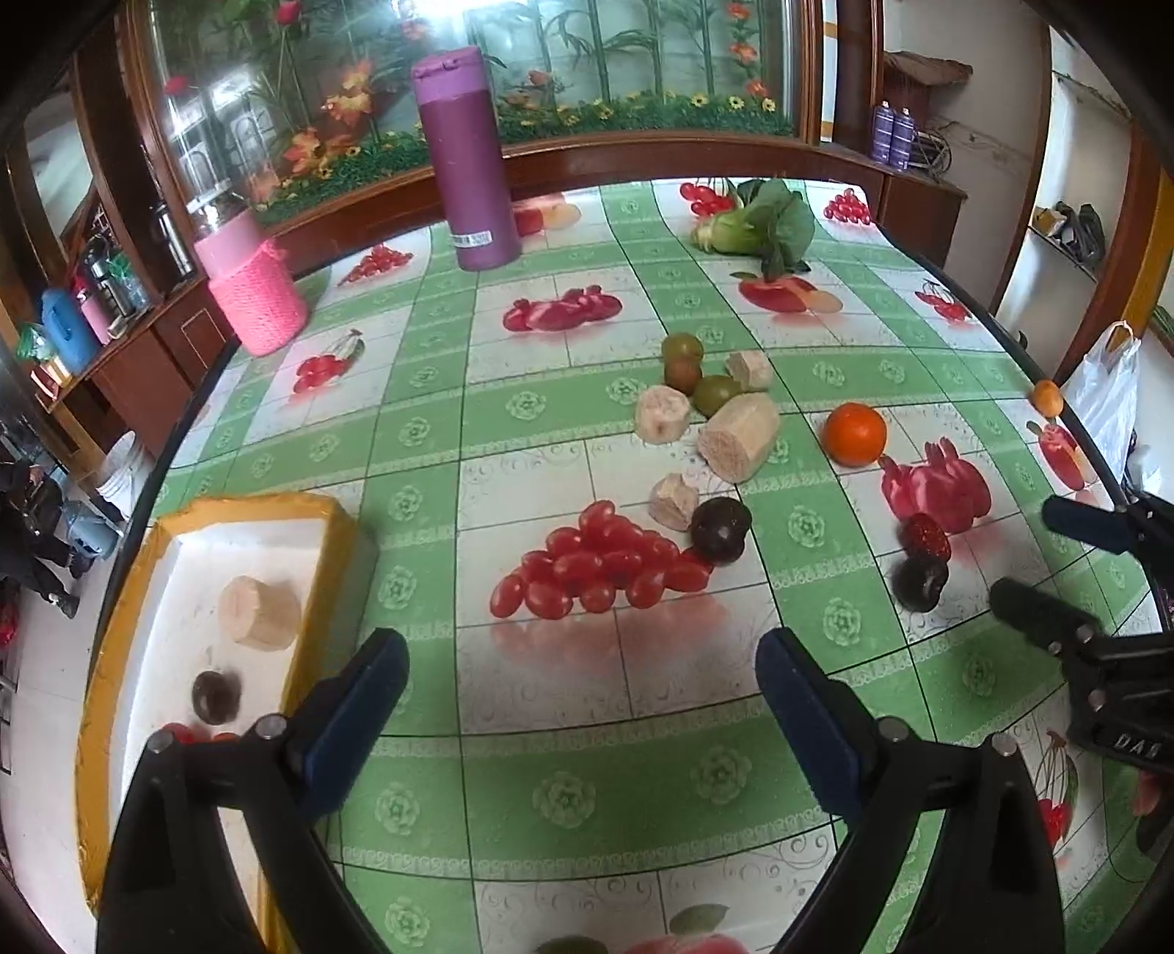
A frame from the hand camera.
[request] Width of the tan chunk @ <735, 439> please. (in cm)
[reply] 3.1 centimeters.
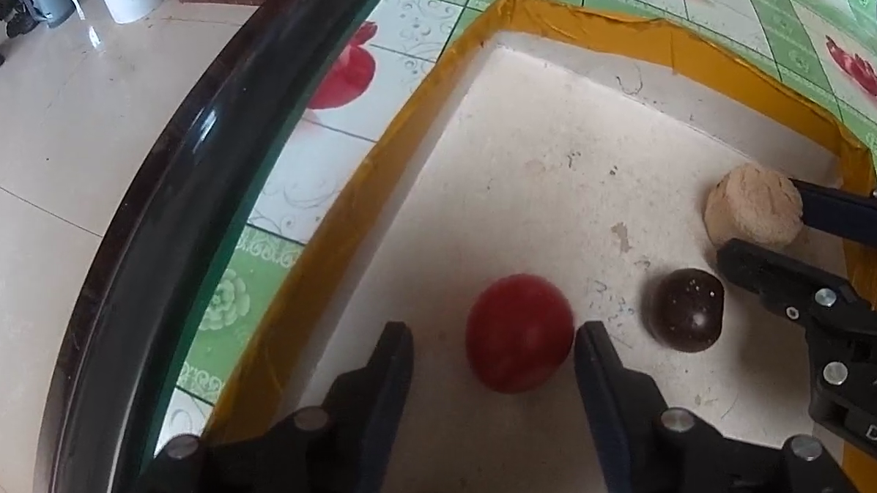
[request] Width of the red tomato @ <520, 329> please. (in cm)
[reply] 3.2 centimeters.
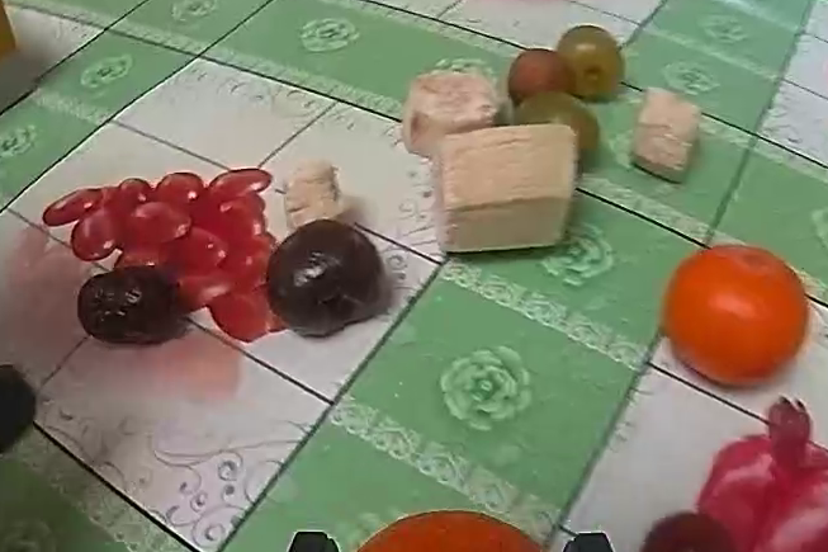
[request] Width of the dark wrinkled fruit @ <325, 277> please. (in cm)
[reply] 2.9 centimeters.
